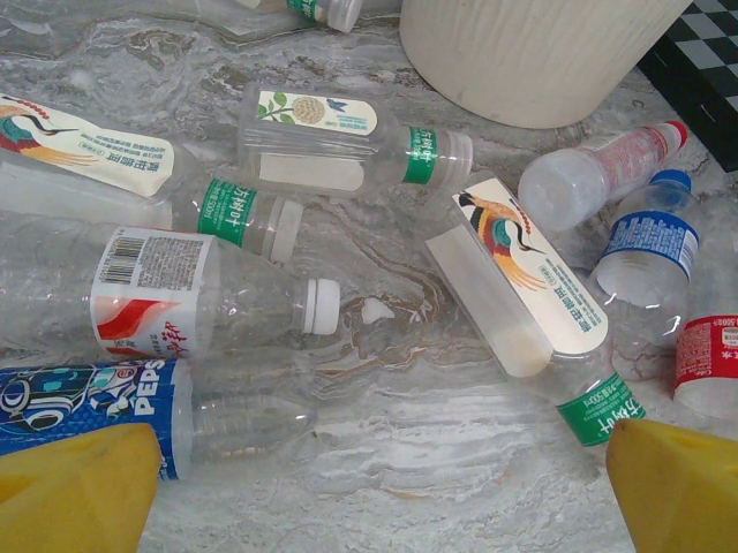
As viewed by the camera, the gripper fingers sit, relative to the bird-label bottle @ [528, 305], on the left.
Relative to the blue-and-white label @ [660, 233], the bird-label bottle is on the left in the image.
